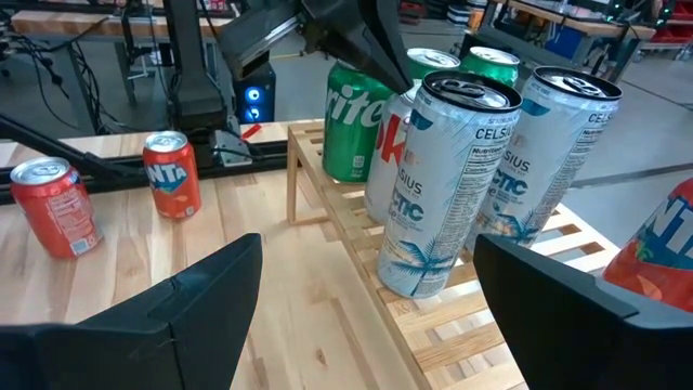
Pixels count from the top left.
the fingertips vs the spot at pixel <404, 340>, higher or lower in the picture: higher
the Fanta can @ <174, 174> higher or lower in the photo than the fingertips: higher
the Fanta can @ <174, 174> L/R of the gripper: left
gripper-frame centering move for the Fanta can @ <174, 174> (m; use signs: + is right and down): [-0.243, 0.092]
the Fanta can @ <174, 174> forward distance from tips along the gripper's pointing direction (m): 0.361
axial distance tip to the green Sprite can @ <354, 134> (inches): 9.1
